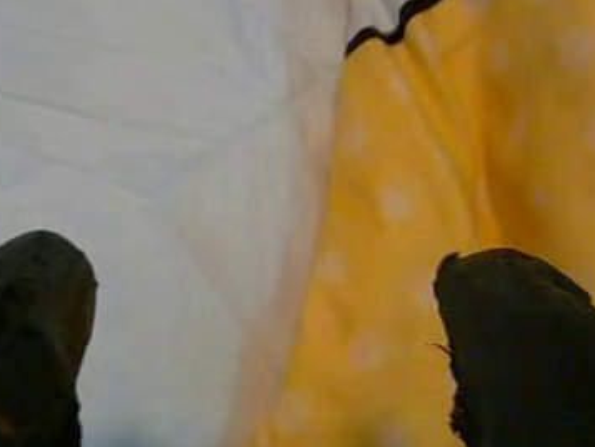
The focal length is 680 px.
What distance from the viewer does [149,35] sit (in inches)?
9.84

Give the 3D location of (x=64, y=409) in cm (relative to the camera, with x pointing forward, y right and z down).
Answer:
(7.4, -2.6, 2.1)

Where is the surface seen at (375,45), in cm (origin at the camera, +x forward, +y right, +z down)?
(23.8, 2.7, -6.2)

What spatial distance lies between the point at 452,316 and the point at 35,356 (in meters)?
0.059

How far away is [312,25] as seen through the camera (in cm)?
27.6

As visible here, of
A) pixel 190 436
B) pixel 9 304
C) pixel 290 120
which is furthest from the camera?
pixel 290 120

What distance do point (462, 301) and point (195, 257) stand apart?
126mm

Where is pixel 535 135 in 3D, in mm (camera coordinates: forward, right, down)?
(209, 70, -26)

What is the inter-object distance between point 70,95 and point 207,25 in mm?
64

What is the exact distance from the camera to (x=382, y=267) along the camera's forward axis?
0.211m

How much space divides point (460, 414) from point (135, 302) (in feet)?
0.425

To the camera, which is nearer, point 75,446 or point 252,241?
point 75,446

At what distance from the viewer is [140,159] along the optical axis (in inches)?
8.72

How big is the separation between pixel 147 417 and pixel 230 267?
0.052m

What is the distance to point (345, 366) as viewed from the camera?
20.3 centimetres

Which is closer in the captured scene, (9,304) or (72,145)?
(9,304)

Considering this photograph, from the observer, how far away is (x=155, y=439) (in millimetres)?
196

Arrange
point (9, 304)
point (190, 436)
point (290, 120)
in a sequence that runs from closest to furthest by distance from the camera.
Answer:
point (9, 304), point (190, 436), point (290, 120)

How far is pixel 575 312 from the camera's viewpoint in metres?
0.084

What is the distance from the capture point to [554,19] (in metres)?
0.210

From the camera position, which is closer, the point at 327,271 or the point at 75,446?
the point at 75,446

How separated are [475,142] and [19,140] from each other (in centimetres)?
14.8

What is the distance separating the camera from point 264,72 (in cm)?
25.5
